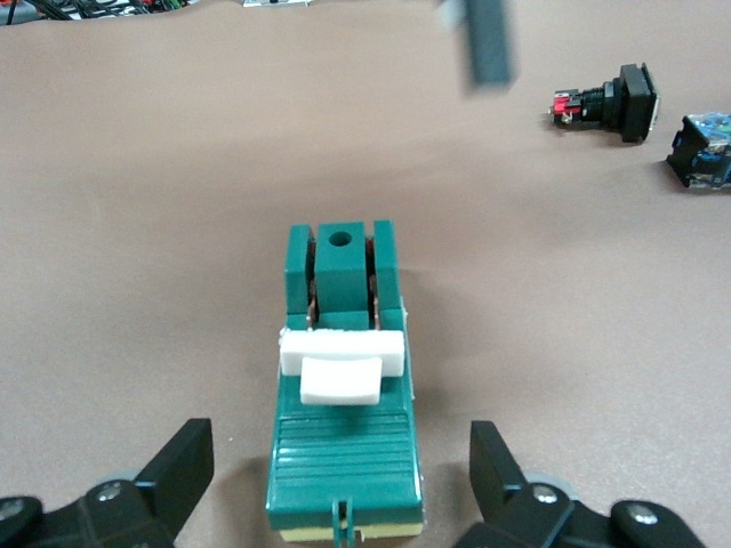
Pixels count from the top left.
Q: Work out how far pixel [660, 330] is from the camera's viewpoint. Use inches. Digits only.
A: 7.3
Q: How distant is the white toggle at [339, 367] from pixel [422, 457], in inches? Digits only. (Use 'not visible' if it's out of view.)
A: 1.9
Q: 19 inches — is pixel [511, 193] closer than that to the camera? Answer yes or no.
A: yes
